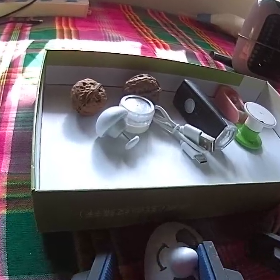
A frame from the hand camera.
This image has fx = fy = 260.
The z-distance from the camera to the white gadget at pixel <176, 268> is 109 millimeters.
The z-distance from the camera to the spot at pixel <234, 105> is 244 millimeters.
The z-distance from the camera to the spot at pixel <99, 129> is 176 millimeters.
The z-distance from the camera to the spot at pixel <42, 173> is 152 millimeters.
The z-distance from the camera to the spot at pixel <66, 171> is 158 millimeters.
The z-distance from the camera to the spot at pixel <159, 65> is 238 millimeters.
